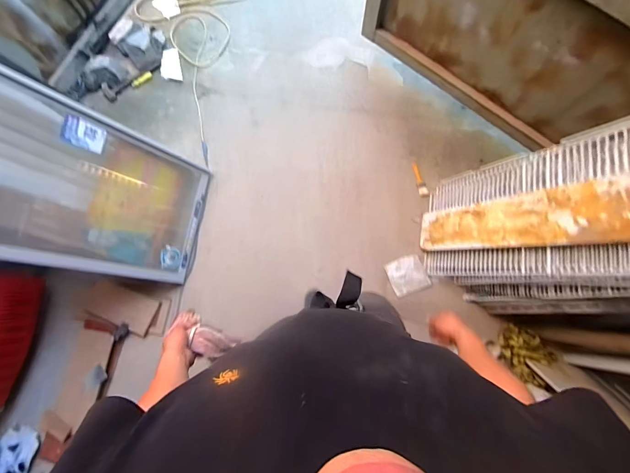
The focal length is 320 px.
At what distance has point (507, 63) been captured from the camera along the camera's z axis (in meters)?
1.386

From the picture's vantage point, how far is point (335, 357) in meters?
0.308

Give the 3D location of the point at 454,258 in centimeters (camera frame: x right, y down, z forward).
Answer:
(63.7, 9.9, 147.0)

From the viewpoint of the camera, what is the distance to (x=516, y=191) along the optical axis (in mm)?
1187

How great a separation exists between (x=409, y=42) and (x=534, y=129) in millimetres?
740

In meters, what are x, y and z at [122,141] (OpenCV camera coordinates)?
(-0.800, -0.392, 1.333)

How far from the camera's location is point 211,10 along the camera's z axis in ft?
6.450

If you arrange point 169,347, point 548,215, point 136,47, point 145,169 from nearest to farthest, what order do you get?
point 169,347
point 548,215
point 145,169
point 136,47

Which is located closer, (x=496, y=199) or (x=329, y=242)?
(x=496, y=199)

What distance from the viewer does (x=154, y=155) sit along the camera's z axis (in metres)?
1.461

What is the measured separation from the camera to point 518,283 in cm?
125.8

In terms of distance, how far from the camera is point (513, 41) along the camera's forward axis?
1.284m

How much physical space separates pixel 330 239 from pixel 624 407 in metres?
1.339

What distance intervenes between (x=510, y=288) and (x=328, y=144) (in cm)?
106.0

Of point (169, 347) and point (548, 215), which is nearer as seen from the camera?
point (169, 347)

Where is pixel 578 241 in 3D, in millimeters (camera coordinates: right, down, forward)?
(779, 16, 951)

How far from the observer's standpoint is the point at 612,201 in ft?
2.855

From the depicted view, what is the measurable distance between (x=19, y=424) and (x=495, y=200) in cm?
223.4

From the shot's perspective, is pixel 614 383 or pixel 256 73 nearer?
pixel 614 383

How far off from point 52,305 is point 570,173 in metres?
2.171

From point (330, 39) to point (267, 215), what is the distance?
1.162m

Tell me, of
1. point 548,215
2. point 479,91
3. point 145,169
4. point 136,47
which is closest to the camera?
point 548,215

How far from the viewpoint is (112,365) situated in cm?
147.1
